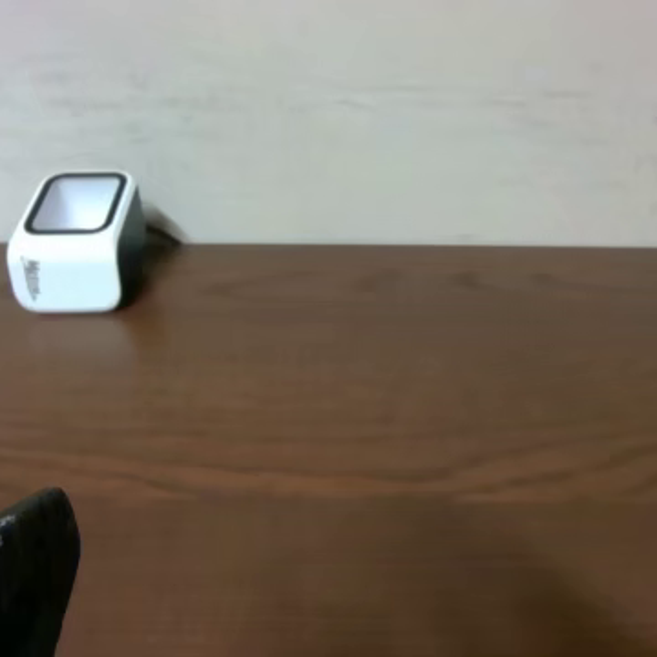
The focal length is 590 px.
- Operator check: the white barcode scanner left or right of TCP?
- Left.
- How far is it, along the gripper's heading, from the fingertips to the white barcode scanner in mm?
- Around 369 mm.
